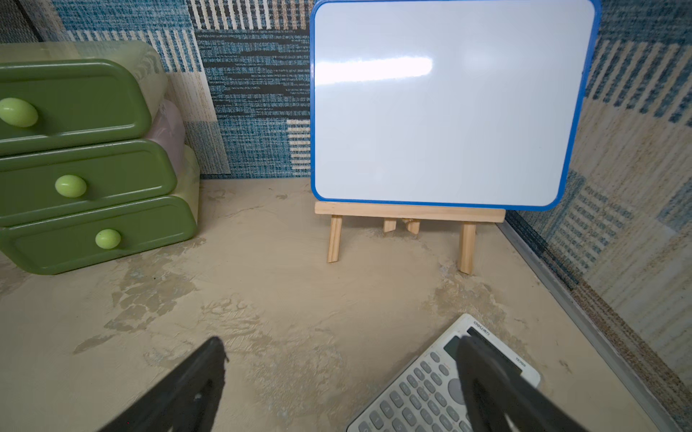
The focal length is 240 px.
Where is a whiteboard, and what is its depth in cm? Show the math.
Position in the image: (446, 105)
Edge pixels: (311, 136), (575, 136)
Apparent size = 575 - 311 = 264 px
Real size ≈ 29.9 cm
Depth = focal length × real size / apparent size = 240 × 29.9 / 264 = 27.2 cm
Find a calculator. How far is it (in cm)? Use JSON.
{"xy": [418, 393], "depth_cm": 21.1}
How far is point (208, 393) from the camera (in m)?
0.085
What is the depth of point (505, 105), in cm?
27.0
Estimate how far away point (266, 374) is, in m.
0.235
